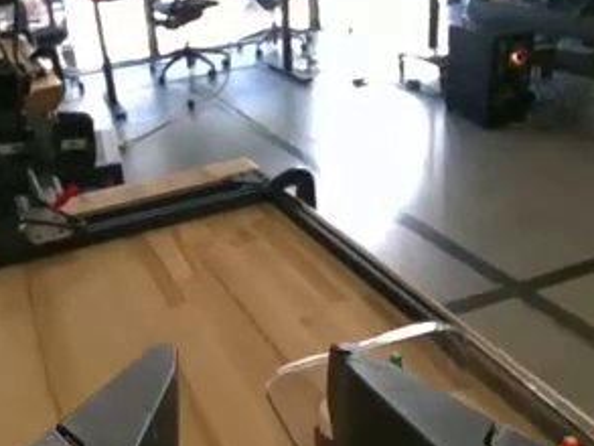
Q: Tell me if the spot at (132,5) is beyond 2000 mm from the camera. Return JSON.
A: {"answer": true}
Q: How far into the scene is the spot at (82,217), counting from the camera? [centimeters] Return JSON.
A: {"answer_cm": 88.7}
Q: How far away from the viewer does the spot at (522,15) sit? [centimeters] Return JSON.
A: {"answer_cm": 377.6}
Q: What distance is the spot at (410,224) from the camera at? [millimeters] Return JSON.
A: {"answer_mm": 2736}
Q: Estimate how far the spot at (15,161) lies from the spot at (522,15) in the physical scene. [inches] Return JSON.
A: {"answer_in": 142.1}
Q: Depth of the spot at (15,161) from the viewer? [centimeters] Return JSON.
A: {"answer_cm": 63.8}
